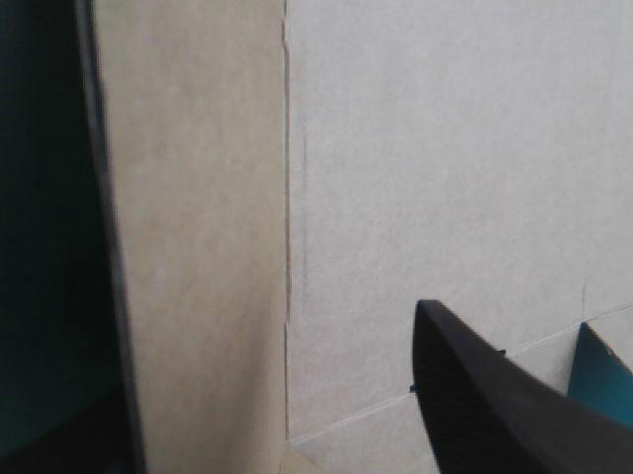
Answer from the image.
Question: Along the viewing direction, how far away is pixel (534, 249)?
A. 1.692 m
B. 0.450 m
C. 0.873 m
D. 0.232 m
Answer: D

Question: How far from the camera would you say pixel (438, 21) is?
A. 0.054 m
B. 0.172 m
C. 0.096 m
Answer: B

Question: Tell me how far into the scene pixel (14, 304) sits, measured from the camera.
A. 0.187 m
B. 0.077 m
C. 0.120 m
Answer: C

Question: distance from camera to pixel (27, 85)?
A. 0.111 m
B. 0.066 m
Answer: A

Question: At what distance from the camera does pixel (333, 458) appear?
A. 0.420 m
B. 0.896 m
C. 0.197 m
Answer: C

